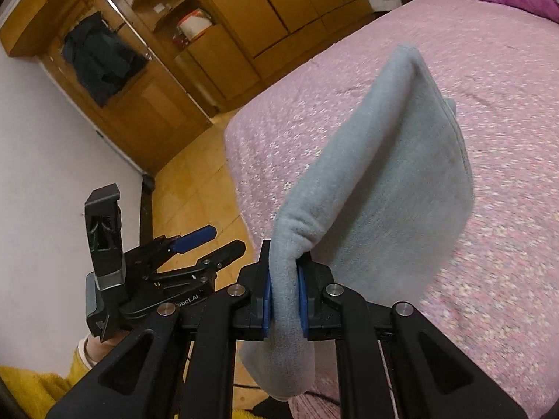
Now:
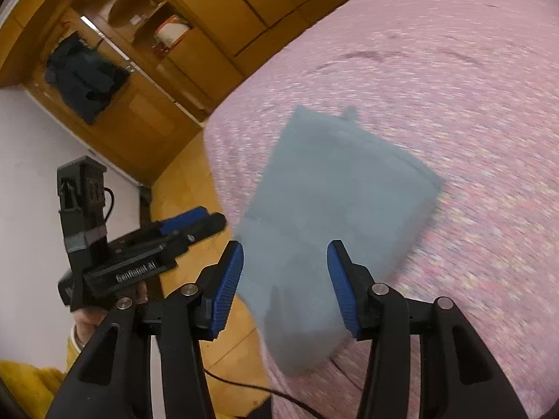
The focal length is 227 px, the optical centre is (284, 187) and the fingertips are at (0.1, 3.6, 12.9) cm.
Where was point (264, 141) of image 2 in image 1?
[293, 152]
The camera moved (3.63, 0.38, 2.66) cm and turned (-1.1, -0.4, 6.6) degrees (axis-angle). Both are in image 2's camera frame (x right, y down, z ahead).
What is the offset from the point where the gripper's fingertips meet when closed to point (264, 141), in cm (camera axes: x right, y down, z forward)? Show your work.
Same point in image 1: (293, 152)
Lens distortion: small
Corrected for the turn = (293, 152) rotated by (1.1, 0.4, -6.6) degrees = (290, 147)
Disparity in x = 290 − 264 = 26 px
Pixels from centre = 290 − 284 = 6 px
Depth = (focal length × move right − pixels from centre × move ahead) / disparity = (227 × 3.63 − 6 × 2.66) / 26 = (824.01 − 15.96) / 26 = 808.05 / 26 = 31.1 cm
Right of the camera = (x − centre x) × depth / focal length = (264 − 284) × 31.1 / 227 = -2.7 cm
Down from the camera = (y − centre y) × depth / focal length = (141 − 187) × 31.1 / 227 = -6.3 cm
From the fingertips = (right, down, depth) − fingertips = (-2.7, -6.3, 31.1) − (0.1, 3.6, 12.9) = (-2.8, -9.9, 18.2) cm
If I closed now, would that point be between the fingertips? no
